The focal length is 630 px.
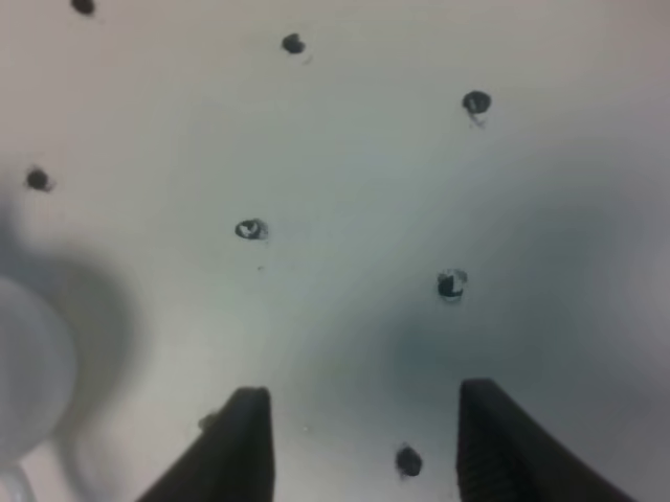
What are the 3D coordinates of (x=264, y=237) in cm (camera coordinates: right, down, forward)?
(-2.6, -0.7, 24.0)

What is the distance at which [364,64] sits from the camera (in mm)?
245

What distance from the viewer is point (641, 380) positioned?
8.97 inches

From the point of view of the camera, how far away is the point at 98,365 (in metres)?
0.24

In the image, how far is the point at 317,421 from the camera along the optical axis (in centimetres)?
23.2

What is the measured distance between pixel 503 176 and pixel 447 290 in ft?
0.16

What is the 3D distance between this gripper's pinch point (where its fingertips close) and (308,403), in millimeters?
116

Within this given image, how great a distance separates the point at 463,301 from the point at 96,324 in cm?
13.7

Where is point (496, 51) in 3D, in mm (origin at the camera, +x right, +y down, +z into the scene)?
(62, -78, 243)

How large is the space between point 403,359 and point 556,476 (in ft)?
0.48

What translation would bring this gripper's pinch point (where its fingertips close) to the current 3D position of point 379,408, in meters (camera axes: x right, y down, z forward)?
(0.012, 0.025, 0.111)

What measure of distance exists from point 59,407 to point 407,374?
0.412 ft

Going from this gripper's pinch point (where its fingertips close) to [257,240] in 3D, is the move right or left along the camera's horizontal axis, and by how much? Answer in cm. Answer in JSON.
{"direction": "left", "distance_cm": 3.4}

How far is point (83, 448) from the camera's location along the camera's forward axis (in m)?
0.23

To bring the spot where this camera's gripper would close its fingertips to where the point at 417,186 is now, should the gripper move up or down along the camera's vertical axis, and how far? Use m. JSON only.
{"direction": "up", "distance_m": 0.057}

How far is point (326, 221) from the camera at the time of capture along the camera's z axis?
0.24 meters

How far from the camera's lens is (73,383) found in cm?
23.7

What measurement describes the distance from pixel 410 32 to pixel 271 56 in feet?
0.18

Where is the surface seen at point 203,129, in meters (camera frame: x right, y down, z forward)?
(-0.050, -0.049, 0.245)

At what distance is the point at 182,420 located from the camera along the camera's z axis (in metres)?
0.23

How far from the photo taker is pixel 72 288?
240 mm
